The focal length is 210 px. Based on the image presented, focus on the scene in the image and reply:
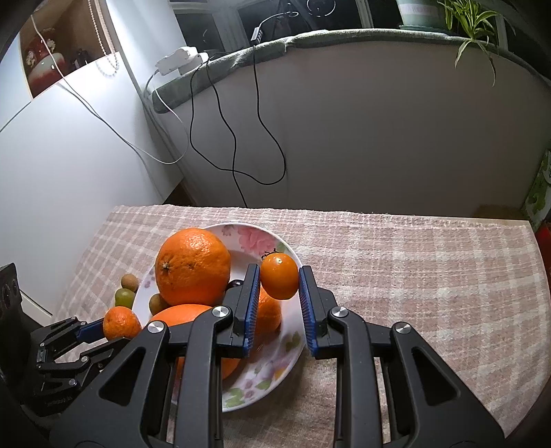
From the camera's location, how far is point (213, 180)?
2.174 ft

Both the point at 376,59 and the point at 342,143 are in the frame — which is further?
the point at 342,143

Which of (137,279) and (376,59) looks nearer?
(137,279)

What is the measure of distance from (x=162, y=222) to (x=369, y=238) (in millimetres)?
306

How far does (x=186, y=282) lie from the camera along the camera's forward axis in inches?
5.76

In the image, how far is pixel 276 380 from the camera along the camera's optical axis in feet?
0.344

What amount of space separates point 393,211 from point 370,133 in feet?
0.829

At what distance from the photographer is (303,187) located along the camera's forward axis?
587 mm

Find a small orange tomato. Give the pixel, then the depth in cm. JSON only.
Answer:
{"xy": [280, 276], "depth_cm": 11.5}

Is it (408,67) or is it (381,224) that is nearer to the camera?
(381,224)

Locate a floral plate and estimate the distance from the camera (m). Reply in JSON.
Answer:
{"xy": [255, 234], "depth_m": 0.199}

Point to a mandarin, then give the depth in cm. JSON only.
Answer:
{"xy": [121, 323], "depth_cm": 12.4}

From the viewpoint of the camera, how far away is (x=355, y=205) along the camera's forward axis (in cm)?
57.5

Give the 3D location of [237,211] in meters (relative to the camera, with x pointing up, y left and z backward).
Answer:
(0.008, 0.052, -0.282)

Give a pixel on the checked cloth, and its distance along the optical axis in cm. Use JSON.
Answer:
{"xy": [413, 276], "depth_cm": 15.6}

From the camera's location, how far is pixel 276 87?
38.9 cm

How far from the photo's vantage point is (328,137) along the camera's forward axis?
45.3cm

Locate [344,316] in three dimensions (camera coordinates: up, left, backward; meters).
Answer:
(-0.040, -0.027, -0.076)

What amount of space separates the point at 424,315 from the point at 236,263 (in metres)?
0.181

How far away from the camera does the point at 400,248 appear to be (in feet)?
0.584

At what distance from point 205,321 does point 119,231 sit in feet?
1.306
